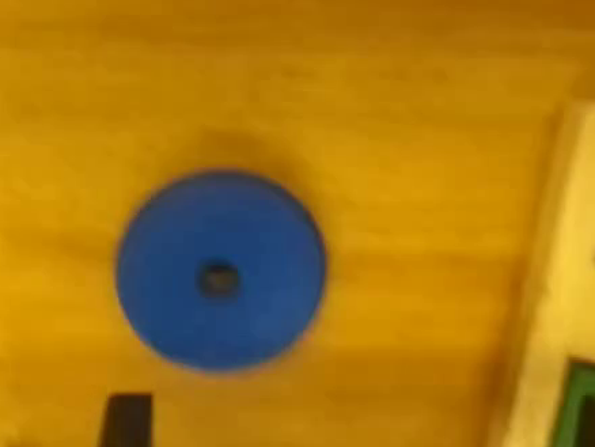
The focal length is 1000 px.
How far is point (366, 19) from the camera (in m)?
0.175
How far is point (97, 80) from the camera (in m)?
0.180
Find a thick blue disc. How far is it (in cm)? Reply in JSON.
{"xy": [222, 260], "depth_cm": 18.2}
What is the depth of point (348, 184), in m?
0.185
